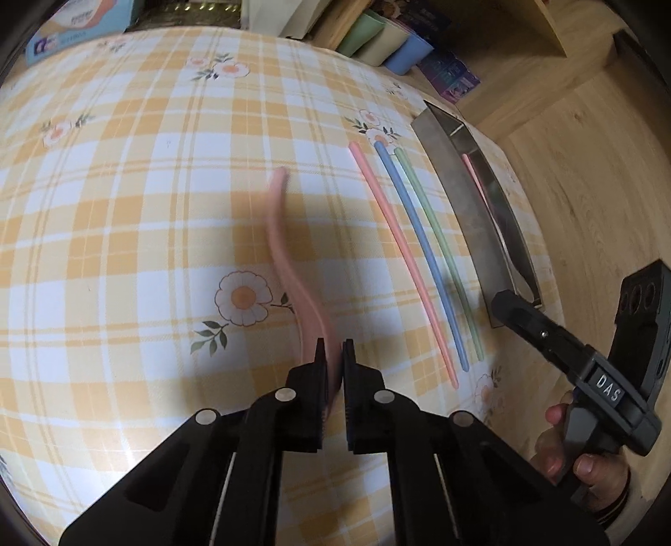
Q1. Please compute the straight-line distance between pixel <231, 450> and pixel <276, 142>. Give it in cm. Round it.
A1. Around 19 cm, point to point.

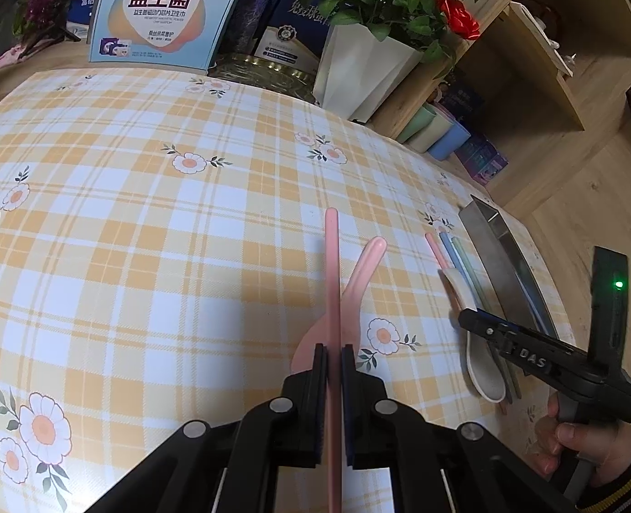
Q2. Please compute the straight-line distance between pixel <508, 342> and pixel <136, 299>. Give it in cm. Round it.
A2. Around 24 cm, point to point.

